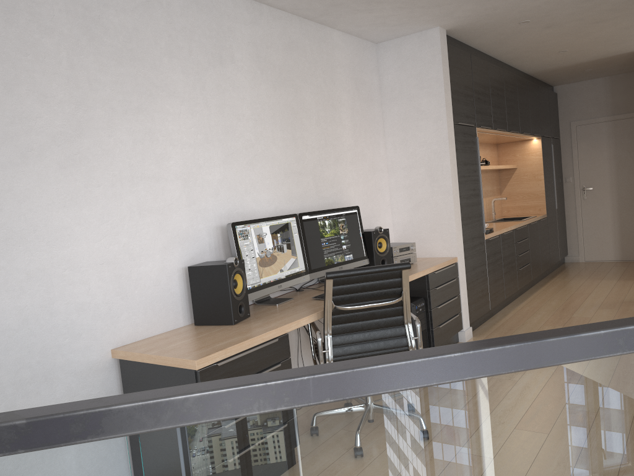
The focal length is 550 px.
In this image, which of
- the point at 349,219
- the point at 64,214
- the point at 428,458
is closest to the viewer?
the point at 428,458

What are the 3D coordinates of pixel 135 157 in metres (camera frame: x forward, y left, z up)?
(2.80, 0.93, 0.41)

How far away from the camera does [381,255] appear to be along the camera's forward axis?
171 inches

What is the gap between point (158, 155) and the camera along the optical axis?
2917 millimetres

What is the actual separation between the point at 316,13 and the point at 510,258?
347 centimetres

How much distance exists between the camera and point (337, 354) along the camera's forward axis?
297 centimetres

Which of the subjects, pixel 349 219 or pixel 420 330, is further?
pixel 349 219

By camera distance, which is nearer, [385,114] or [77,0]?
[77,0]

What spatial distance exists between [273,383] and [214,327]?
6.95ft

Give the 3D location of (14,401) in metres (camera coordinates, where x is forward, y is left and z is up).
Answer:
(2.27, 1.25, -0.67)

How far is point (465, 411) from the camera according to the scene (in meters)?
0.94

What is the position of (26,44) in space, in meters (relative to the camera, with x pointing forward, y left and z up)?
(2.37, 1.25, 0.83)

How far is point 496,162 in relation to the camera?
7686 mm

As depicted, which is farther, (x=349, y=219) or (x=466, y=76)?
(x=466, y=76)

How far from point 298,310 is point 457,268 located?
2100mm

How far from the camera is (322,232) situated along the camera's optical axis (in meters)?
3.91

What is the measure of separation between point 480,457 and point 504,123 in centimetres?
563

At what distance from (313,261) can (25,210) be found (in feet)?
6.30

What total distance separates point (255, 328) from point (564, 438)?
1959mm

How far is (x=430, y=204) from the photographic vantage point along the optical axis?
190 inches

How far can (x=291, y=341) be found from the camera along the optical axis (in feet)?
12.4

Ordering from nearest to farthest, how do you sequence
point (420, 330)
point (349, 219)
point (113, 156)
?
point (113, 156)
point (420, 330)
point (349, 219)

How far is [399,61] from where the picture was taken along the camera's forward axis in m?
4.85
